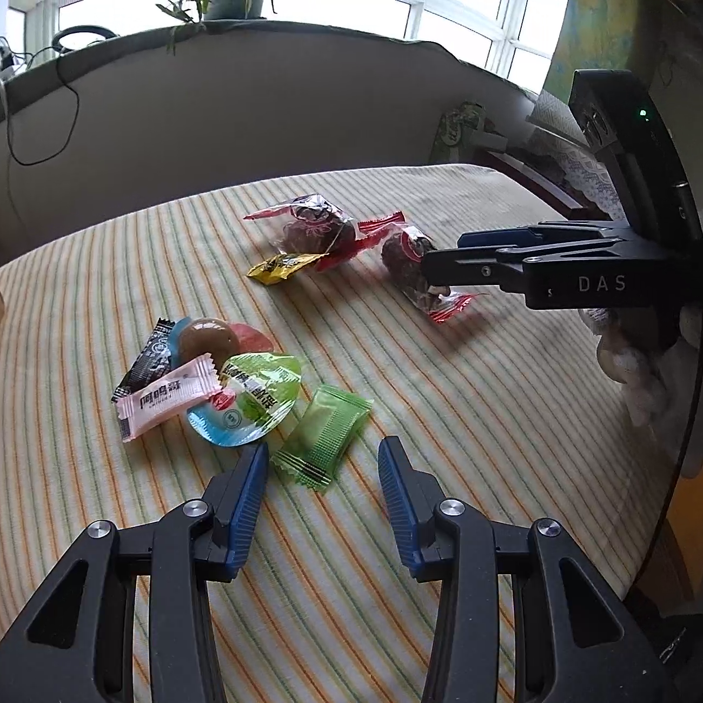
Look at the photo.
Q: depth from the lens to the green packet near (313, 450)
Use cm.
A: It's 13 cm away.
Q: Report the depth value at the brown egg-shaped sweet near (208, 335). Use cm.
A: Approximately 14 cm.
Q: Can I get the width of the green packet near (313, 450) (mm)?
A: Probably around 22 mm.
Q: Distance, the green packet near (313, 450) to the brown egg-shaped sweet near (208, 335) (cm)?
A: 7 cm or so.
